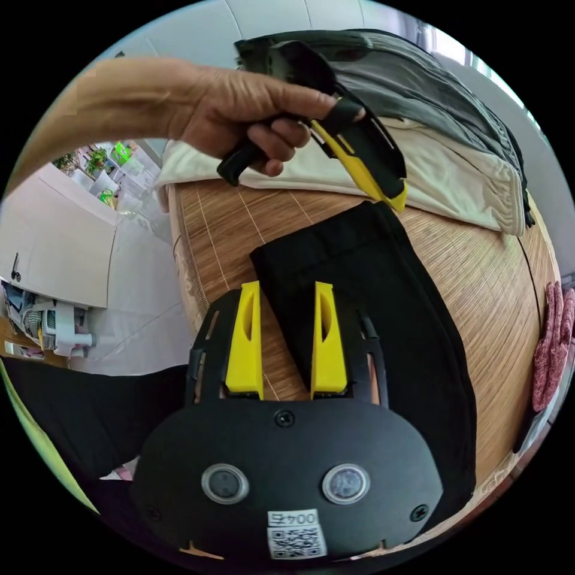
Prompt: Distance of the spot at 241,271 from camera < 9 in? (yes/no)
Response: Yes

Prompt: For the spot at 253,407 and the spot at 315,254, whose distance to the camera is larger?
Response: spot at 315,254

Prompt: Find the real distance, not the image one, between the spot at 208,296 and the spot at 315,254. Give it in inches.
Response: 4.3

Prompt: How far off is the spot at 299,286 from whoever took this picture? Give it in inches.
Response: 5.5

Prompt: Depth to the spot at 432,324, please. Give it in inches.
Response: 4.8

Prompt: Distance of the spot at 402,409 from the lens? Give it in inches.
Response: 4.2

